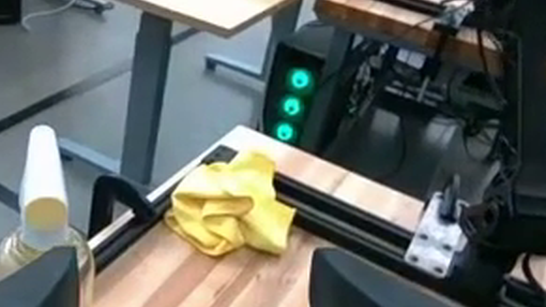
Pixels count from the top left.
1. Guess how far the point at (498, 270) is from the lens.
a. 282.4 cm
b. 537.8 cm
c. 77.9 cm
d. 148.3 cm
c
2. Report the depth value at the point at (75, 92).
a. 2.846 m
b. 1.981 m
a
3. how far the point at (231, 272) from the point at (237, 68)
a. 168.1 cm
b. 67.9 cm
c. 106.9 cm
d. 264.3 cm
d
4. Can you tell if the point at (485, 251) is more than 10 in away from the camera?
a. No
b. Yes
b
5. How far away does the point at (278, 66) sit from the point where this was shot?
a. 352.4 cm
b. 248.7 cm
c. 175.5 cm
b
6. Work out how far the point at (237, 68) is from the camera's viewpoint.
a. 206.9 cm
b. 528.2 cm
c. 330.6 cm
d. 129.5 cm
c
